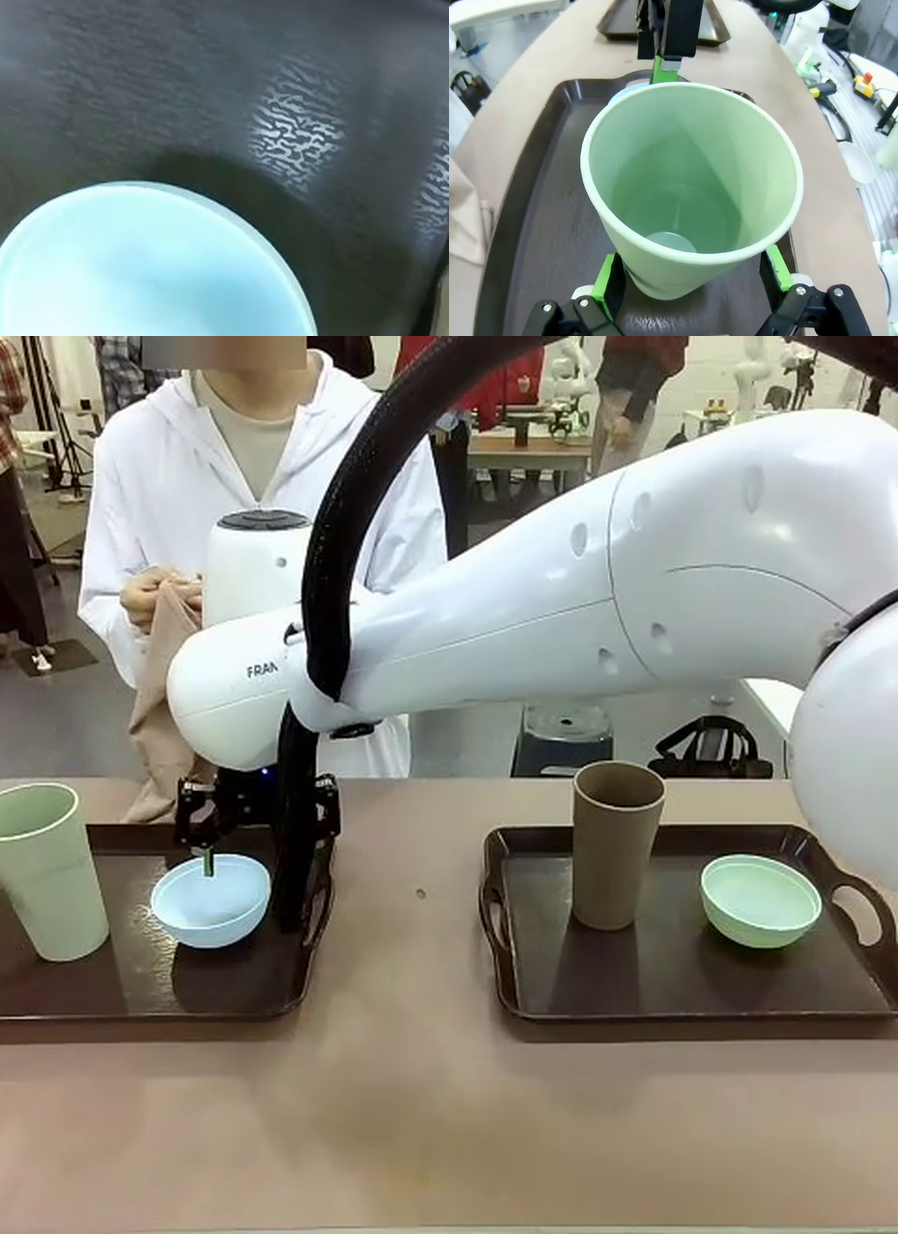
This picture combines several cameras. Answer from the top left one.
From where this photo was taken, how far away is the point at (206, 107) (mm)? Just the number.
209
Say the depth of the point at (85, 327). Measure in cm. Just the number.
17.7
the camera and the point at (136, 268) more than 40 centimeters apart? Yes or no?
No
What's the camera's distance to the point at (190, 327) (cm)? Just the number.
16.9
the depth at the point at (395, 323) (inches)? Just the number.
8.0
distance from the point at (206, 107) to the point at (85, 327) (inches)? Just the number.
3.5
